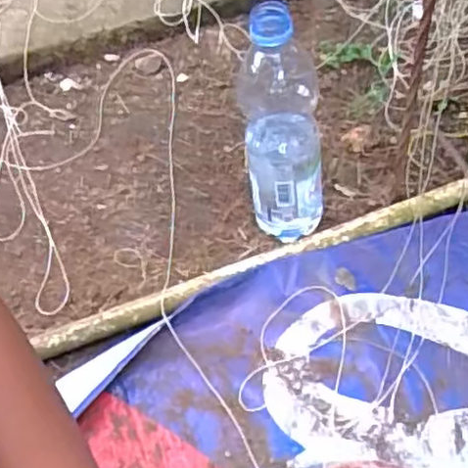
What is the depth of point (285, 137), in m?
0.553
